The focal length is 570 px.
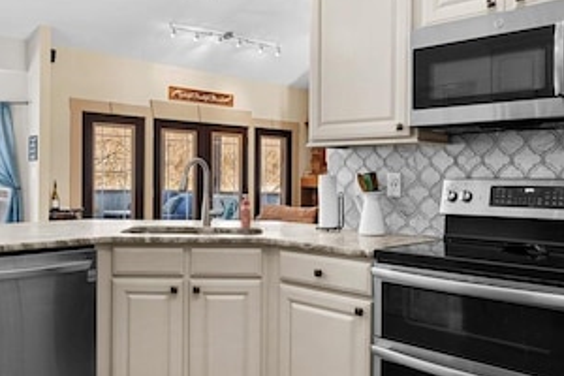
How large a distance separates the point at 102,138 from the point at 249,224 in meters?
3.88

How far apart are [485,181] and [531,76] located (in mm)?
531

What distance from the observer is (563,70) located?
2.05 metres

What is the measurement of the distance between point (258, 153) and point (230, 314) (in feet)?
18.4

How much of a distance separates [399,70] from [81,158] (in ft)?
14.4

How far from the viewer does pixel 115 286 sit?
2.63 m

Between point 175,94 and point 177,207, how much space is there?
141cm

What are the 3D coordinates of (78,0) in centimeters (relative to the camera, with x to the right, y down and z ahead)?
(-198, -180, 532)

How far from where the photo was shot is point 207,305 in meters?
2.67

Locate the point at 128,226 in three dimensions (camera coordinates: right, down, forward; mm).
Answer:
(-842, 208, 3045)

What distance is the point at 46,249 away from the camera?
7.90 feet

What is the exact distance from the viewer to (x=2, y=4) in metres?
5.14

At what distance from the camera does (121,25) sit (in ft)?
19.2

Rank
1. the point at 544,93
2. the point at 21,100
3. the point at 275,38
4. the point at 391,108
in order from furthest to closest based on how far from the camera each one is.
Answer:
1. the point at 275,38
2. the point at 21,100
3. the point at 391,108
4. the point at 544,93

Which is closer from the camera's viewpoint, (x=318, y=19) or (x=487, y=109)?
(x=487, y=109)

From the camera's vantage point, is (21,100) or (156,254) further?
(21,100)

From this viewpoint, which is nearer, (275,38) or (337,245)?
(337,245)

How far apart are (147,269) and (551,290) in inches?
65.8

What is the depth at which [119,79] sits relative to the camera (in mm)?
6376

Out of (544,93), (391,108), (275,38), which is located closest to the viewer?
(544,93)

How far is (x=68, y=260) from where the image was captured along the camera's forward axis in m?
2.49

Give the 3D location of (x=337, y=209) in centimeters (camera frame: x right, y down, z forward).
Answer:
(28, 11, 301)

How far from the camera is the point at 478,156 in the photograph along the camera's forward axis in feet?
8.62
